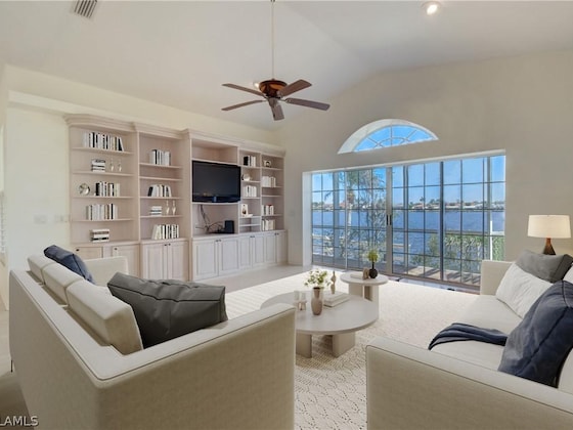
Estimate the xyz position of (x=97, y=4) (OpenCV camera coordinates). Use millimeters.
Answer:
(-2056, -2294, 3437)

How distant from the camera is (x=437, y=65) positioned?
487 cm

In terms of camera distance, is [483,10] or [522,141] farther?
[522,141]

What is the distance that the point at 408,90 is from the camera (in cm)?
524

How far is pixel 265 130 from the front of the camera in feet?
23.5

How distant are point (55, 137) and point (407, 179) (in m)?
5.52

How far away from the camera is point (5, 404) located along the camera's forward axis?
209 cm

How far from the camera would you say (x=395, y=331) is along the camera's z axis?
124 inches

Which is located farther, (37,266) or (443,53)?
(443,53)

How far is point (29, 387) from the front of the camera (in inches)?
69.0

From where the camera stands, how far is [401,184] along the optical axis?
5.68 meters

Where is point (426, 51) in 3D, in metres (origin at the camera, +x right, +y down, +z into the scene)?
(2.04, -2.38, 4.47)

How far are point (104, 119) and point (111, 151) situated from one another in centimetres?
45

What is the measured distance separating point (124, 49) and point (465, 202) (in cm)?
548

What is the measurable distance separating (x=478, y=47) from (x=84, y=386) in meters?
5.33

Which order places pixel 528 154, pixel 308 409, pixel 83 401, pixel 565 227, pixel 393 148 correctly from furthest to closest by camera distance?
pixel 393 148
pixel 528 154
pixel 565 227
pixel 308 409
pixel 83 401

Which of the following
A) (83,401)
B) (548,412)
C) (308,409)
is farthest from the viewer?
(308,409)

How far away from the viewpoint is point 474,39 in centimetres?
397

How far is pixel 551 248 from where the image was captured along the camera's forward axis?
3.34 m

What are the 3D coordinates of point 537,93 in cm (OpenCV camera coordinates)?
(337, -162, 408)

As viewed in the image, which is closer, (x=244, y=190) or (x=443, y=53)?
(x=443, y=53)

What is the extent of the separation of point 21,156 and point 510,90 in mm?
6572

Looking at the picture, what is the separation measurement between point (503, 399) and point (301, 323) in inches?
67.1
